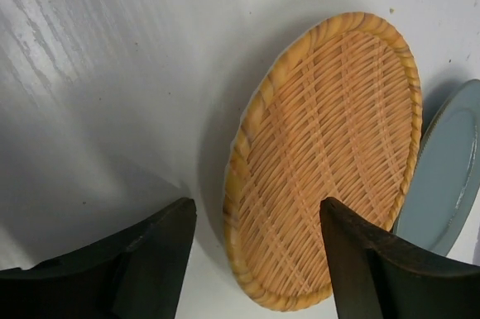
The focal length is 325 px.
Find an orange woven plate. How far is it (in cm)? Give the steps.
Position in the image: (322, 155)
Opposite edges: (270, 309), (373, 14)
Span in the image = √((373 − 270)² + (309 − 14)²) = 312 px
Real span ≈ 16.9 cm
Distance from the camera = focal length × real span ÷ span in the image = 325 × 16.9 ÷ 312 = 17.6 cm
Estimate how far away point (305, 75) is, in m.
0.16
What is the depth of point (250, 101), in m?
0.14
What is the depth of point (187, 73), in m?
0.13
